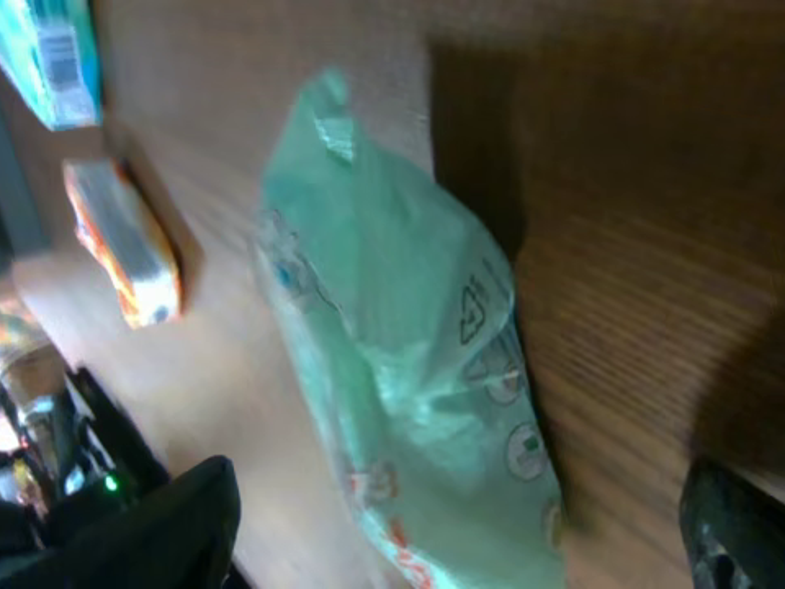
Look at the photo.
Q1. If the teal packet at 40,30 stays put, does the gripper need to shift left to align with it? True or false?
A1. True.

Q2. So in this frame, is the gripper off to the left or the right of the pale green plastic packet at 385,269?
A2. Right.

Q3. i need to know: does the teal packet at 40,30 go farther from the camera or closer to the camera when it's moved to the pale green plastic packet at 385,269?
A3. Closer.

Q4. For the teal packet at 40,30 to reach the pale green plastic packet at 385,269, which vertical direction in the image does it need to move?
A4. Down.

